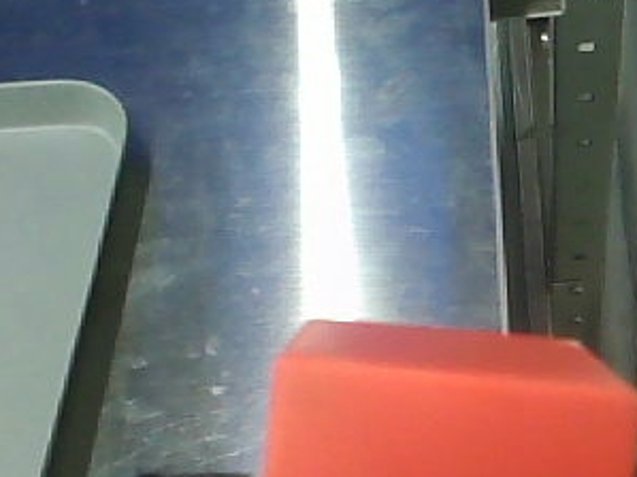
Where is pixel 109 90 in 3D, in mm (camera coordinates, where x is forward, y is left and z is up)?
(440, 84, 60)

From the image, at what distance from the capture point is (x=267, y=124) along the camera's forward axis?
0.411m

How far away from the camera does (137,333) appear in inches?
14.08

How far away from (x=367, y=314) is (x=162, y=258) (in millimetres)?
75

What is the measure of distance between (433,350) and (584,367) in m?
0.014

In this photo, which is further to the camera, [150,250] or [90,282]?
[150,250]

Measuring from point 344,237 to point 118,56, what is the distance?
145mm

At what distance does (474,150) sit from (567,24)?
374mm

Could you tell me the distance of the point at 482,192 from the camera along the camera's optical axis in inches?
14.57

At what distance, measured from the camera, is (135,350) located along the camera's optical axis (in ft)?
1.159

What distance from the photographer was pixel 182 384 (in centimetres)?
34.2

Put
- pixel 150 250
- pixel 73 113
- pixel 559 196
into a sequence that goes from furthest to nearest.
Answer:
pixel 559 196, pixel 73 113, pixel 150 250

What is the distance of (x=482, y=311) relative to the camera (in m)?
0.337

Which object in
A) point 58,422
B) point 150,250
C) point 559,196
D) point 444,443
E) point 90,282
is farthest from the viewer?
point 559,196

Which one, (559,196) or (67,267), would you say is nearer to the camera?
(67,267)

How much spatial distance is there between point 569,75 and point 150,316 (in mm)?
480

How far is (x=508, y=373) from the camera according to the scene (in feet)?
0.297

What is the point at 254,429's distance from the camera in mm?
331

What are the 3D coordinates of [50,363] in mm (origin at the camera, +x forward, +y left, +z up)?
(350, 85, -40)

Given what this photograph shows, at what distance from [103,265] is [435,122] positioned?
130 millimetres

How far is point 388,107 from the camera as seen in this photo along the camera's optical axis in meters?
0.406

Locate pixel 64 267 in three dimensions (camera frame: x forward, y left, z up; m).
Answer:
(0.375, 0.086, -0.010)
